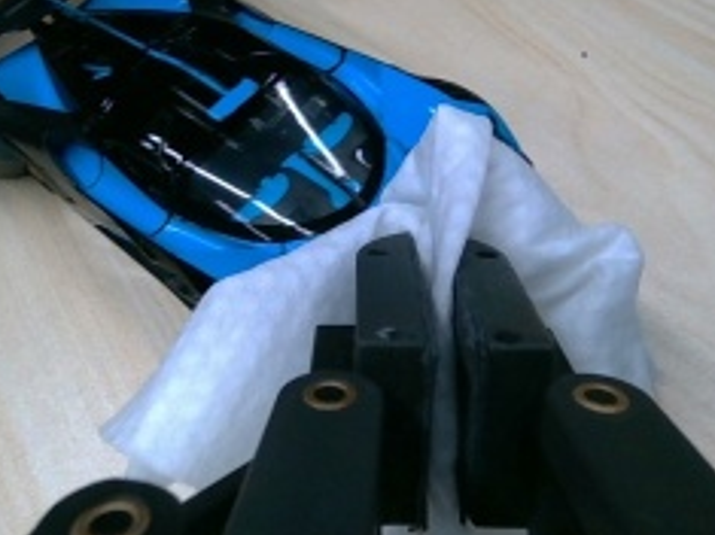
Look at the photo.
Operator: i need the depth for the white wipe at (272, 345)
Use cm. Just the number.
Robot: 9.0
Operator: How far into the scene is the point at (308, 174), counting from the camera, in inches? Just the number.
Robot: 5.2
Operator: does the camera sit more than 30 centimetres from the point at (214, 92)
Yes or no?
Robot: No
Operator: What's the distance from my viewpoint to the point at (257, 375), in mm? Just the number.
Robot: 90
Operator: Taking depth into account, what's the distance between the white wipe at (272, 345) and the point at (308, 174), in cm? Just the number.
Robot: 5.0
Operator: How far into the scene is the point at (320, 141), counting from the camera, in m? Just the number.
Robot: 0.135
